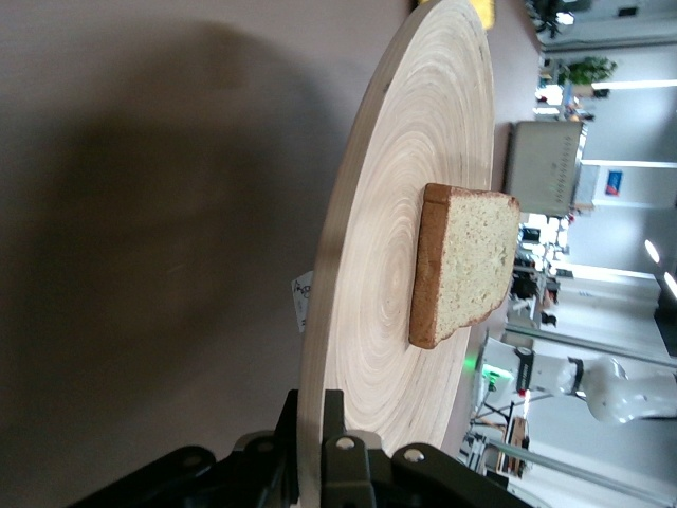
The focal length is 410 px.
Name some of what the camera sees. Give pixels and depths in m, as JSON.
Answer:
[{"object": "plate", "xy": [391, 265], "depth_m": 0.227}, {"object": "bread", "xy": [470, 258], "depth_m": 0.290}]

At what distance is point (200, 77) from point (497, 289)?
274 millimetres

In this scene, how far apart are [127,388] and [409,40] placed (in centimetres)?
18.3

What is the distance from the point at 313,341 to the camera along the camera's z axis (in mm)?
113

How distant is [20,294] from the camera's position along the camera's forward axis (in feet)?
0.444

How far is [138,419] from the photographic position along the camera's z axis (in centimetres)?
18.2

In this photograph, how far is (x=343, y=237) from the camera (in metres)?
0.113

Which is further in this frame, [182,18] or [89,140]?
[182,18]

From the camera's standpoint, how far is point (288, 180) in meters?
0.259

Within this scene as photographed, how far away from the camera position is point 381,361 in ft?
0.758

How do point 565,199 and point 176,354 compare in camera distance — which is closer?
point 176,354

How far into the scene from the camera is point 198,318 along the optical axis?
20.8cm

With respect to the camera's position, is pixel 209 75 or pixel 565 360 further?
pixel 565 360

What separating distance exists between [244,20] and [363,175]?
0.142 meters

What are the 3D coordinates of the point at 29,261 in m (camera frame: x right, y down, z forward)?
(-0.105, 0.001, 0.136)

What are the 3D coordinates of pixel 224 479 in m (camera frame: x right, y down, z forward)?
(-0.030, 0.056, 0.103)

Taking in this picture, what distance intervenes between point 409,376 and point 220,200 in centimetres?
16.6

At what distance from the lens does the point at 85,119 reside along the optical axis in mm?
146
